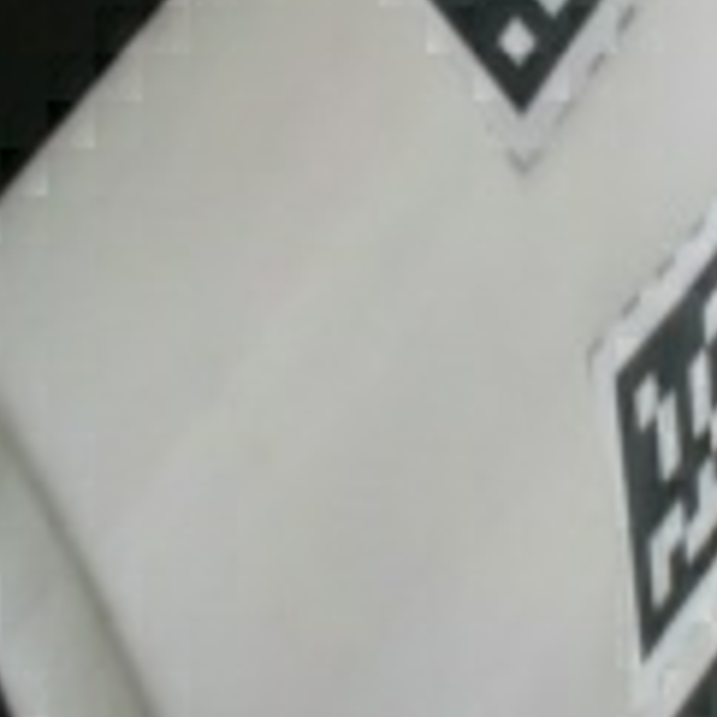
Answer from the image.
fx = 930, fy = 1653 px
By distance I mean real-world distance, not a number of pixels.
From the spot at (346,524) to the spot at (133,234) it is 2 cm.
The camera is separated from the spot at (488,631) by 8 cm.
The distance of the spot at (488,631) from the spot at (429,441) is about 1 cm.
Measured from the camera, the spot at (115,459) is 7 cm away.
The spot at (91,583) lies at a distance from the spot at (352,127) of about 3 cm.
